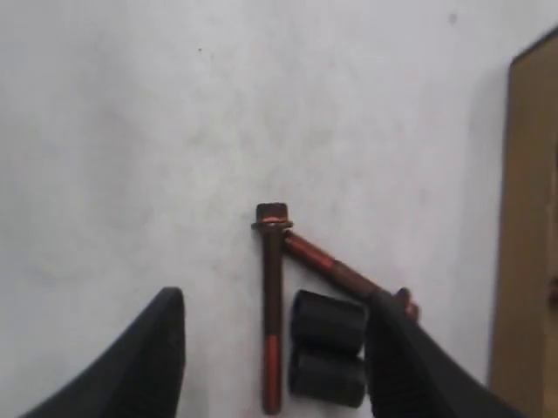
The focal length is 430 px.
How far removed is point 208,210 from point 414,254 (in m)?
0.089

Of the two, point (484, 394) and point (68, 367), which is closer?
point (484, 394)

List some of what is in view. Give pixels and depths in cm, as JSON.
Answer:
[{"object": "white cloth", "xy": [132, 131], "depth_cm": 17.8}]

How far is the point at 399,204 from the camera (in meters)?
0.189

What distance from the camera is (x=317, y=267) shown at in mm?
178

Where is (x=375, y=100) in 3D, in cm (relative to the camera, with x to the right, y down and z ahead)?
(4.0, -3.8, 19.0)

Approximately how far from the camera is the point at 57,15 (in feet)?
0.583

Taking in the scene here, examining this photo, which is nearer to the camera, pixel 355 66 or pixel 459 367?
pixel 459 367

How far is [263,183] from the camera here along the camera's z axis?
18.5 centimetres

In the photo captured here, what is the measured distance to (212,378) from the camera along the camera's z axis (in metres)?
0.181

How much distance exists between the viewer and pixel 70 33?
177mm

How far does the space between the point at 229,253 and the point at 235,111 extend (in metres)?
0.059

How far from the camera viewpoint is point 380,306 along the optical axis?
0.367 ft

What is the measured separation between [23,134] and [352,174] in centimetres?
13.2

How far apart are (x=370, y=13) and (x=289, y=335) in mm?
139

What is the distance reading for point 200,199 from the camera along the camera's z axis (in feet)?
0.596

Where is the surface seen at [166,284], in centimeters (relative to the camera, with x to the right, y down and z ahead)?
(-4.7, 3.8, 18.0)
